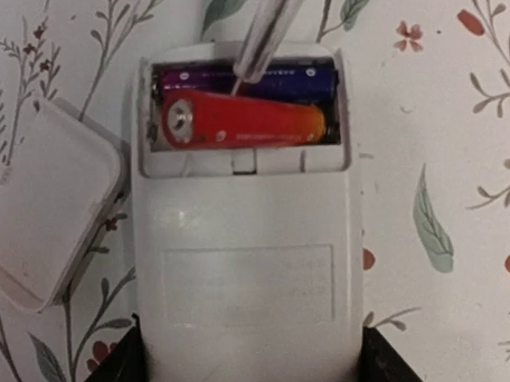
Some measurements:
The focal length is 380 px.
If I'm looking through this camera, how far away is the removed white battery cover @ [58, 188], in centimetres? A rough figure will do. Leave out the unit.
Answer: 10
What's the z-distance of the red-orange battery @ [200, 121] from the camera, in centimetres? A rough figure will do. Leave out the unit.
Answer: 9
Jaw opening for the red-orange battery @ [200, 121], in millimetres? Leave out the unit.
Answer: 12
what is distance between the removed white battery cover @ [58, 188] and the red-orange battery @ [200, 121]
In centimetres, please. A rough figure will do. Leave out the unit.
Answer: 5
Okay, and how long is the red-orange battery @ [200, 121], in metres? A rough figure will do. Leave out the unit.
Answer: 0.04
